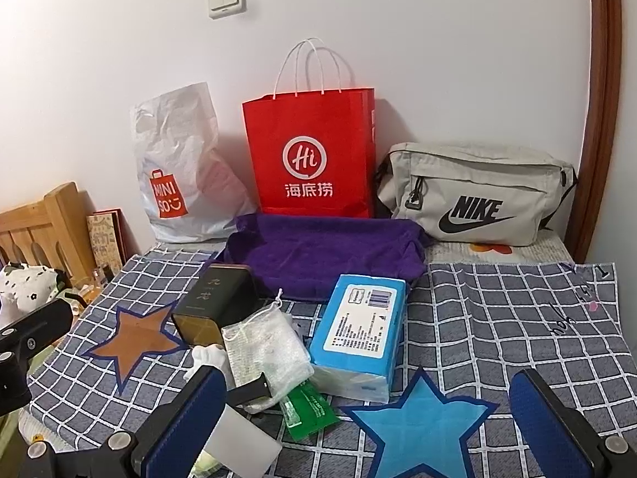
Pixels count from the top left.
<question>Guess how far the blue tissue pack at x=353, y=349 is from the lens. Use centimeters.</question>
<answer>about 35 centimeters</answer>
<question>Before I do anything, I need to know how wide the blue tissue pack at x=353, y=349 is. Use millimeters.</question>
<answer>about 94 millimeters</answer>
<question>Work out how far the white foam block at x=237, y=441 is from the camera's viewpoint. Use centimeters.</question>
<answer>about 27 centimeters</answer>
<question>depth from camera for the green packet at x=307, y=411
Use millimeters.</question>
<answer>about 322 millimeters</answer>
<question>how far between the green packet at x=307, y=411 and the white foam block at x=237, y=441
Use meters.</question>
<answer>about 0.08 meters</answer>
